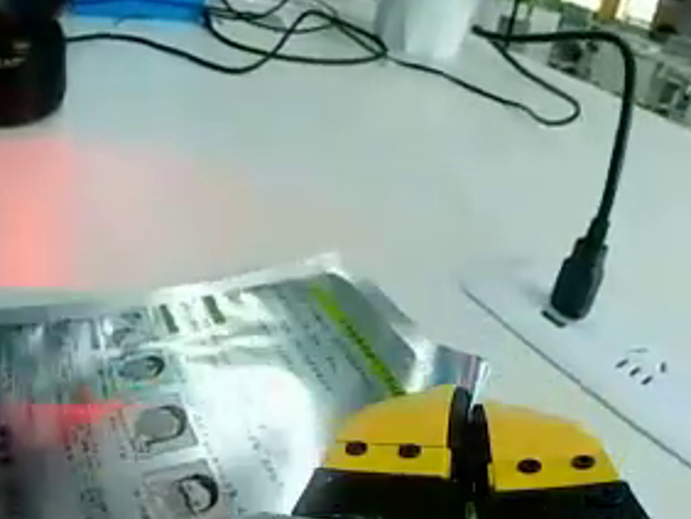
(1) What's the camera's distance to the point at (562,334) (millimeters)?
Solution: 200 millimeters.
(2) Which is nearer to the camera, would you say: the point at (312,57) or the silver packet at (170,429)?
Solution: The silver packet at (170,429).
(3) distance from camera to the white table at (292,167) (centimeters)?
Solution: 29.8 centimeters.
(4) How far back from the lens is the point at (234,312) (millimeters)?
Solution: 183 millimeters.
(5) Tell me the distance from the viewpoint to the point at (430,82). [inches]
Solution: 21.3 inches.
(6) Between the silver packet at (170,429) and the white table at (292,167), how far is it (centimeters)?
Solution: 19.2 centimeters.
